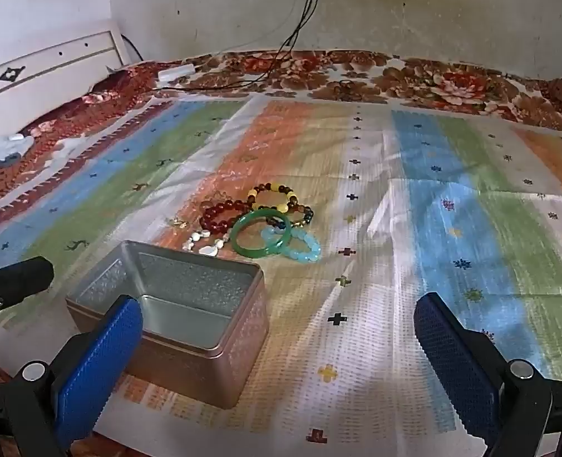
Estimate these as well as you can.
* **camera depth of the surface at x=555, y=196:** 45.0 cm.
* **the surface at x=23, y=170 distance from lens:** 61.0 cm.
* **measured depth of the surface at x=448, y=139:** 64.5 cm.
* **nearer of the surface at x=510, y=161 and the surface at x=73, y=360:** The surface at x=73, y=360.
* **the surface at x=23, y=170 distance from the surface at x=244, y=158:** 52.5 cm.
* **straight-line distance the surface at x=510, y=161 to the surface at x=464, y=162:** 12.6 cm.
